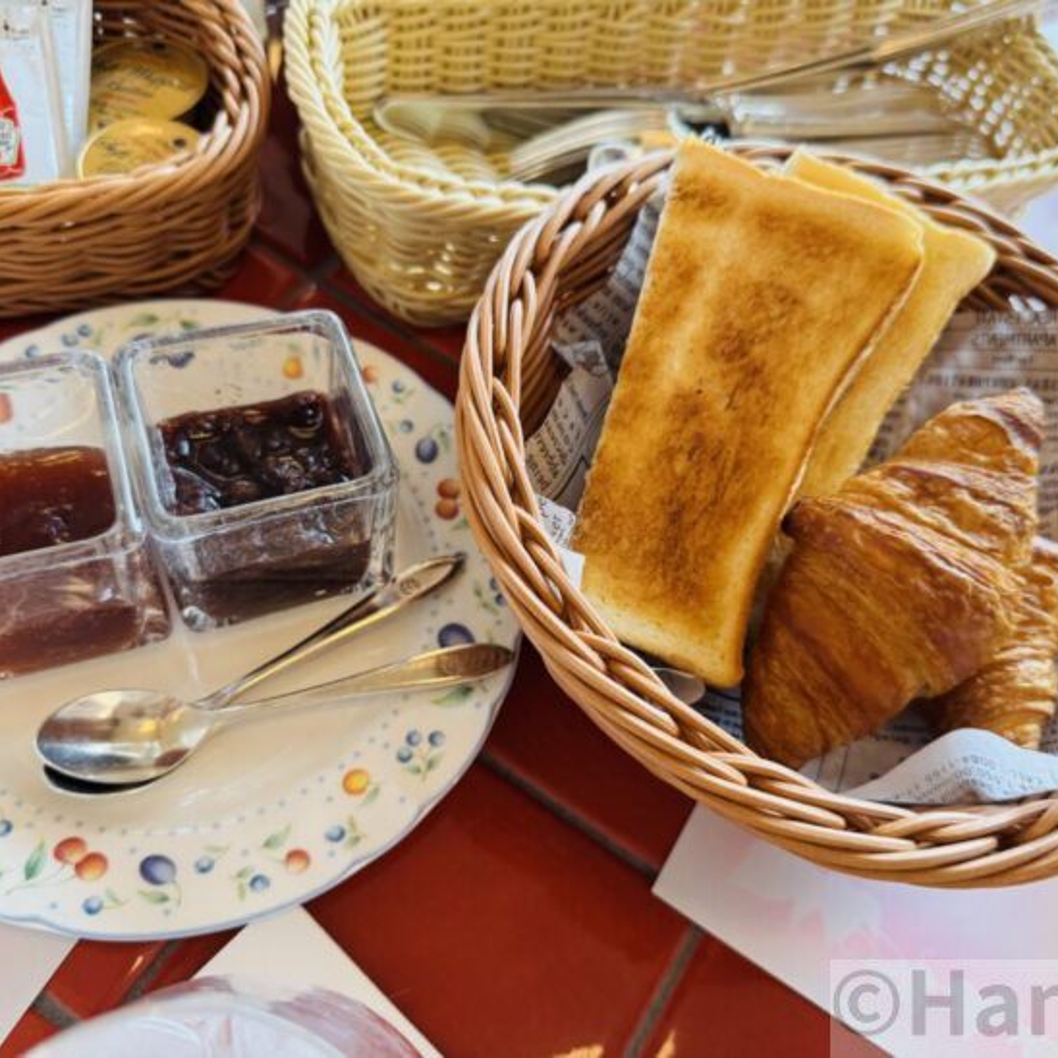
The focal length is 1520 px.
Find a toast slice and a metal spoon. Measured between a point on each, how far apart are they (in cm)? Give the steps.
Toast slice: at (728, 396), depth ≈ 46.3 cm
Metal spoon: at (182, 728), depth ≈ 43.3 cm
Difference in the image plane ≈ 18.6 cm
Depth difference = 46.3 − 43.3 = 3.0 cm
Distance = √(difference in the image plane² + depth difference²) = √(18.6² + 3.0²) = 18.8 cm
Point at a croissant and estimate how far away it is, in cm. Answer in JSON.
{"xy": [898, 580], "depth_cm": 41.8}
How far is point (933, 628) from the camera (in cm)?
41.6
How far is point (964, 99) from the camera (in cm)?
60.8
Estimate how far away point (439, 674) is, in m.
0.445
